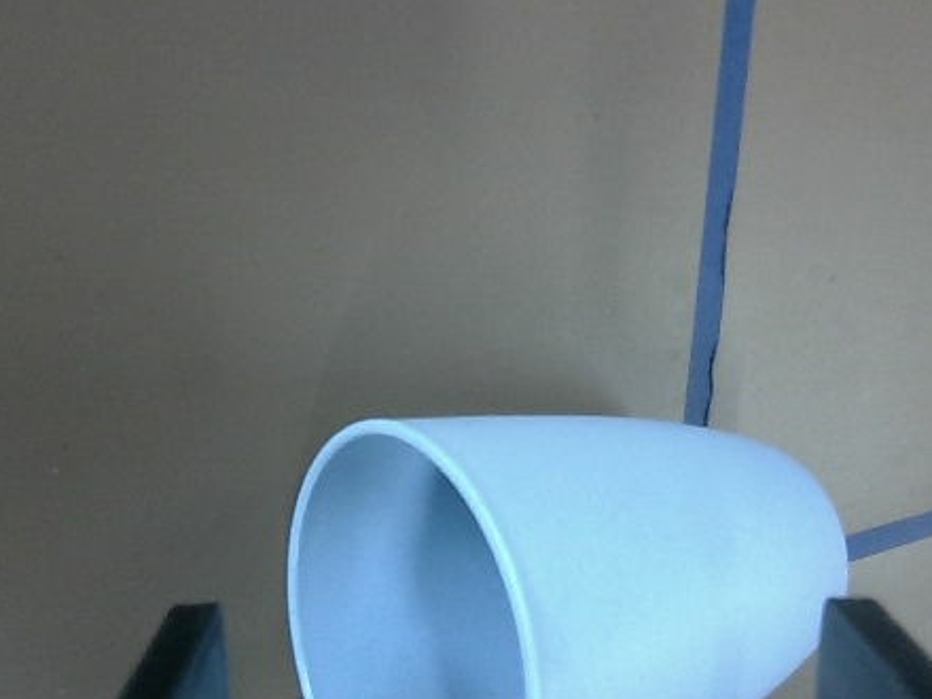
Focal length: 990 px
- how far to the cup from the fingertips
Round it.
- 1 cm
